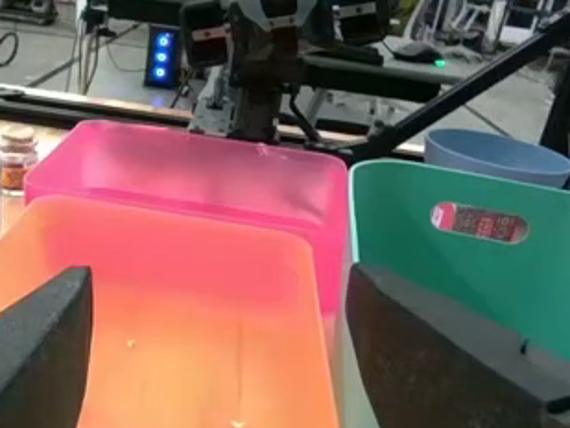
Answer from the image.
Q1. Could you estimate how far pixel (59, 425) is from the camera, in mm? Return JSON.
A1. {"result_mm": 81}

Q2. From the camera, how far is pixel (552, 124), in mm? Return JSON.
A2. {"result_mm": 776}

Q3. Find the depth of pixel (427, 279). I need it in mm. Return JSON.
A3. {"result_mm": 442}

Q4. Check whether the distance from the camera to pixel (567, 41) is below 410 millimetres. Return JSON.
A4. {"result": false}

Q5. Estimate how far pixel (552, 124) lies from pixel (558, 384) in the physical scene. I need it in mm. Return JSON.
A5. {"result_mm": 770}

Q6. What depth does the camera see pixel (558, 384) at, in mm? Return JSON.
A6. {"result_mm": 71}

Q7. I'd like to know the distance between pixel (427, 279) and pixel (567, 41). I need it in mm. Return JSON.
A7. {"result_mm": 444}

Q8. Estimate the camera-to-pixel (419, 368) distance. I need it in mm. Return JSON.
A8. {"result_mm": 88}

